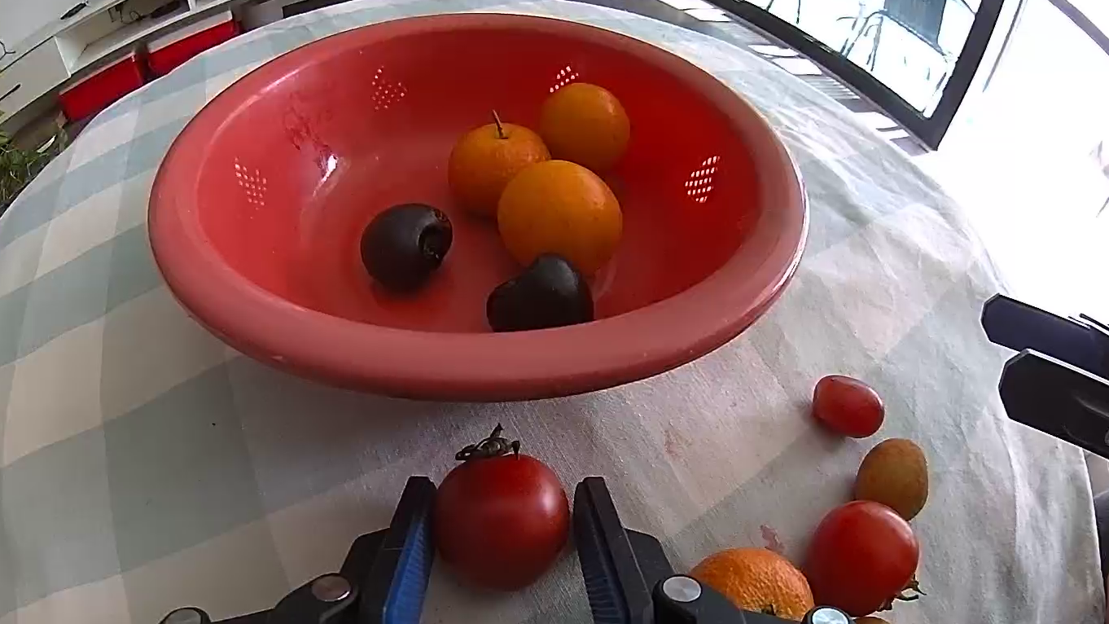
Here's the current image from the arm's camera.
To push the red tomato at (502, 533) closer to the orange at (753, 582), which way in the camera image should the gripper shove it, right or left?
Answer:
Right.
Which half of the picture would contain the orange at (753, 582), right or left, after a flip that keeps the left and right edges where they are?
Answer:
Right.
